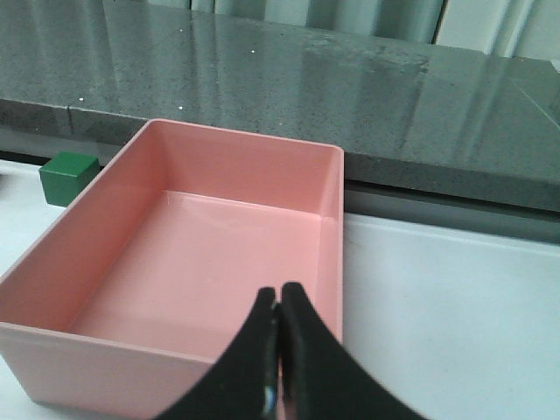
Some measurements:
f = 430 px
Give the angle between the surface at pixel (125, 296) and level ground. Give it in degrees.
0

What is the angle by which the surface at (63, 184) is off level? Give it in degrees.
89

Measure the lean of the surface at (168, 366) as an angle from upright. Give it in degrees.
4

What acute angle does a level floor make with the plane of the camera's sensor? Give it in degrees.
54

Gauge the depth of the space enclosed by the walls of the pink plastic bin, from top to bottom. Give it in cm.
9.6

